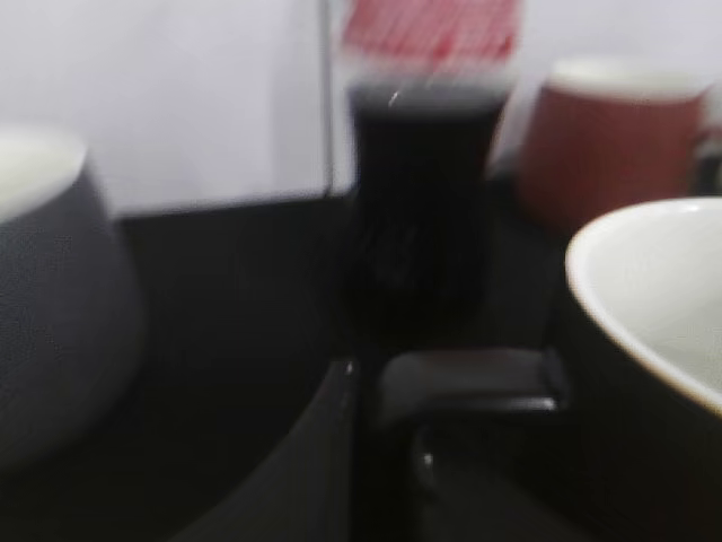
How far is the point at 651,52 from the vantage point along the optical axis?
14.75 inches

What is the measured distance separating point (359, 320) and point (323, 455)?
0.141 m

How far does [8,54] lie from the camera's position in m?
0.257

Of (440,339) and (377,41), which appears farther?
(440,339)

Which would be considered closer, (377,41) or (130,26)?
(377,41)

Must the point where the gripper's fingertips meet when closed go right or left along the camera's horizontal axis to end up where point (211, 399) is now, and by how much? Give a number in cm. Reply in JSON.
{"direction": "left", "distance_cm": 5.3}

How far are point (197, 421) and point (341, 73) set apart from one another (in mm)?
204

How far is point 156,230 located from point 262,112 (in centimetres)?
8.6

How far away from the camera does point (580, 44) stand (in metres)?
0.354

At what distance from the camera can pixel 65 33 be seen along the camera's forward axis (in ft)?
0.852

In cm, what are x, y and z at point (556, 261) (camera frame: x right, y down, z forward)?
(9.6, 0.4, 27.2)

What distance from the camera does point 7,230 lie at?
142mm

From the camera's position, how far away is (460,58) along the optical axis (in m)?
0.164

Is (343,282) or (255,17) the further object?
(255,17)

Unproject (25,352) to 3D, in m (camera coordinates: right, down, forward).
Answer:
(-0.090, 0.027, 0.150)

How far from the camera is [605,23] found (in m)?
0.354

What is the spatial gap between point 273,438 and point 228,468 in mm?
16

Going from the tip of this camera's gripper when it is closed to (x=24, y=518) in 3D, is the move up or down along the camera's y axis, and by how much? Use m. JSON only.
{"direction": "down", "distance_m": 0.039}

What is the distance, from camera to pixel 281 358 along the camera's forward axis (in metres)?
0.206

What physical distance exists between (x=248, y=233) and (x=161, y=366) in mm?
107

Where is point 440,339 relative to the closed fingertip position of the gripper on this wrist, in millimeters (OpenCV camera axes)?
(29, 2, 95)

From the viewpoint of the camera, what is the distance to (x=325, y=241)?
0.943 ft

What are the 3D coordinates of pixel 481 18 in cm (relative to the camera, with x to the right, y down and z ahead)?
(3.5, -6.7, 16.1)

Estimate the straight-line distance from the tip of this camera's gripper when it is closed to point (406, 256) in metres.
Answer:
0.084

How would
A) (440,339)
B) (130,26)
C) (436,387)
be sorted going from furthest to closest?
(130,26)
(440,339)
(436,387)

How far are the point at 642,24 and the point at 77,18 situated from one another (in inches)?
13.08

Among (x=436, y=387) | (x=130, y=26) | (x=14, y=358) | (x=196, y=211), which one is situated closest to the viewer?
(x=436, y=387)
